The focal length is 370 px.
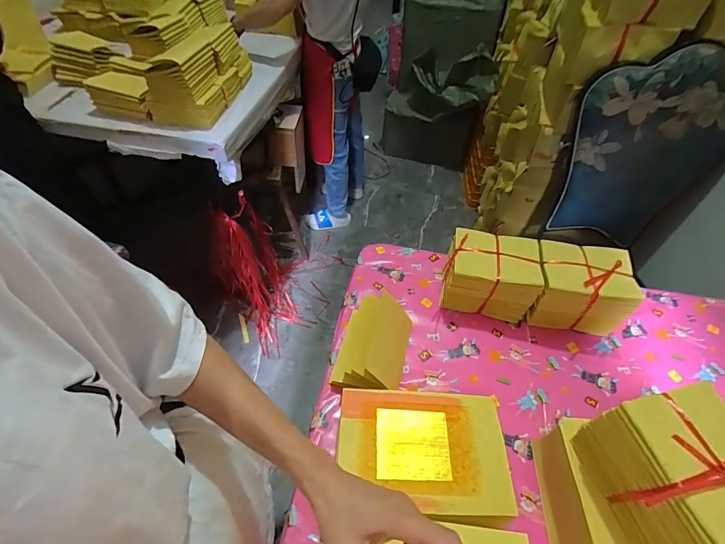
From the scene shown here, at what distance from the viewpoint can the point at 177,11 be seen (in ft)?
3.876

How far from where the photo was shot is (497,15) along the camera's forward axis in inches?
69.14

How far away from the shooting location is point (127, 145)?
1017 mm

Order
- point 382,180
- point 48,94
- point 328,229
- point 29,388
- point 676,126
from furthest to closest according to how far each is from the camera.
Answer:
point 382,180 > point 328,229 > point 48,94 > point 676,126 > point 29,388

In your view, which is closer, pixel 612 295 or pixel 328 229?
pixel 612 295

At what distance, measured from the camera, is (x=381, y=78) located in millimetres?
2491

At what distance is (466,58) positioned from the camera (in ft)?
5.604

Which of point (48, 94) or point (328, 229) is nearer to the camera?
point (48, 94)

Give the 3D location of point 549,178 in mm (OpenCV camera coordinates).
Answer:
(664, -332, 1312)

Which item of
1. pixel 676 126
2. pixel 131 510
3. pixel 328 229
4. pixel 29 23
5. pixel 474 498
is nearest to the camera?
pixel 131 510

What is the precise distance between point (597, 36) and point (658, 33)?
0.133 meters

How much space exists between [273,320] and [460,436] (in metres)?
1.165

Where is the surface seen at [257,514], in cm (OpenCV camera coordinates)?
(-13.4, 31.0, 47.1)

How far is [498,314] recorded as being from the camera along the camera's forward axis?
737 millimetres

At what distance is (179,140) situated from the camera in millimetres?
996

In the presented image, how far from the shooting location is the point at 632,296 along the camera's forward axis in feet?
2.070

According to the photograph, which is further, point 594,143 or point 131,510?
point 594,143

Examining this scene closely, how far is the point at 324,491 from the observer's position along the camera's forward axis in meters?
0.318

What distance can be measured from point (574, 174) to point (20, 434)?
4.542 feet

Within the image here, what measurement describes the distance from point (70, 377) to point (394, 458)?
40.2cm

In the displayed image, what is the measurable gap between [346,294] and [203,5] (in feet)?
4.745

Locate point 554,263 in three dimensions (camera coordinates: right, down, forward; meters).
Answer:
(0.356, -0.016, 0.685)

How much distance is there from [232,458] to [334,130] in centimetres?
146.0
